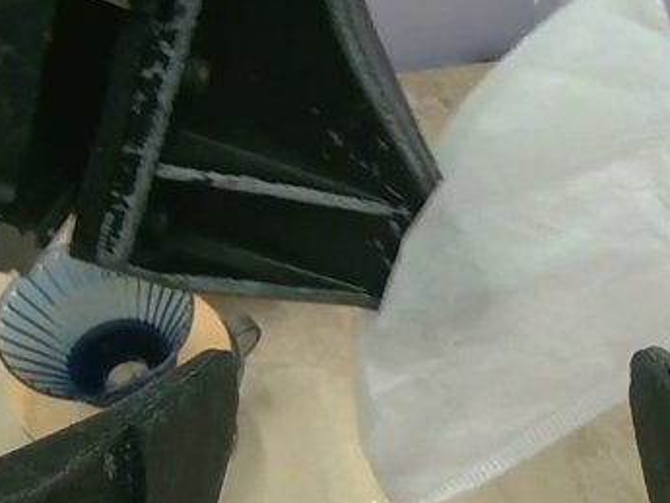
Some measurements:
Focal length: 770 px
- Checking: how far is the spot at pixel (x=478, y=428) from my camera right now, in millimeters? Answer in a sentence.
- From where the picture was taken, the spot at pixel (x=478, y=428) is about 179 millimeters away.
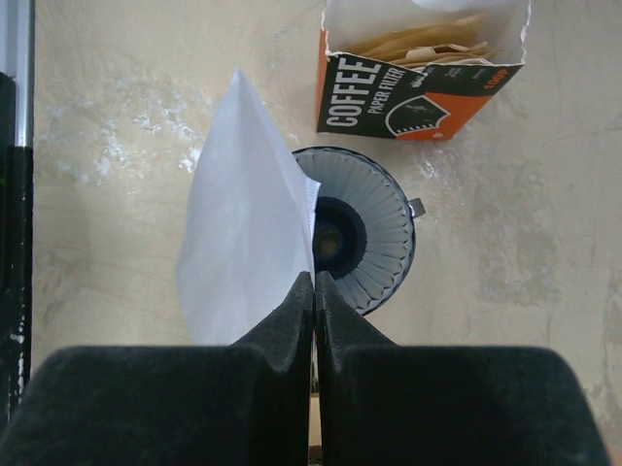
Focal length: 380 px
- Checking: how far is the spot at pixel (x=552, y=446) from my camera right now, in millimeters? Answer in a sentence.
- From where the picture was taken, the spot at pixel (x=552, y=446) is about 29 millimeters away.
